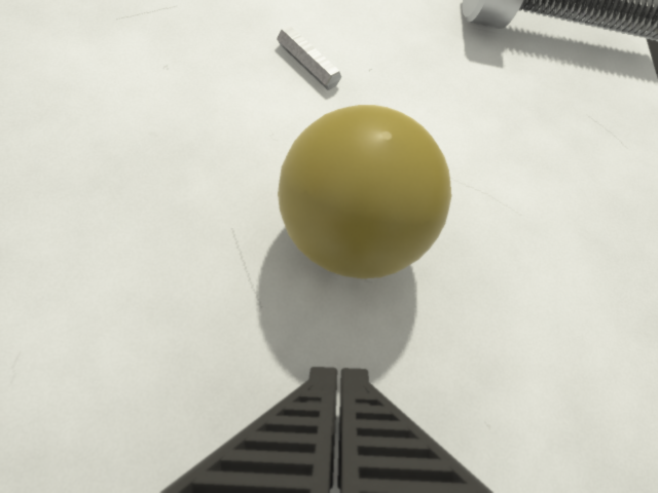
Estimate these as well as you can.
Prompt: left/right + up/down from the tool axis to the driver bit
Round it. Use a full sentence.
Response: Before approaching the driver bit, the arm must first move 1 centimetre to the left and 10 centimetres up.

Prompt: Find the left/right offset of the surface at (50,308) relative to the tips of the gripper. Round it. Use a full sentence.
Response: To be in line with the surface at (50,308), the fingertips should slide 8 centimetres to the left.

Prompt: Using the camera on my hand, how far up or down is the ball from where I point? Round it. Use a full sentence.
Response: Seen from the wrist camera, the ball sits off the gripper axis vertically, at 6 centimetres up.

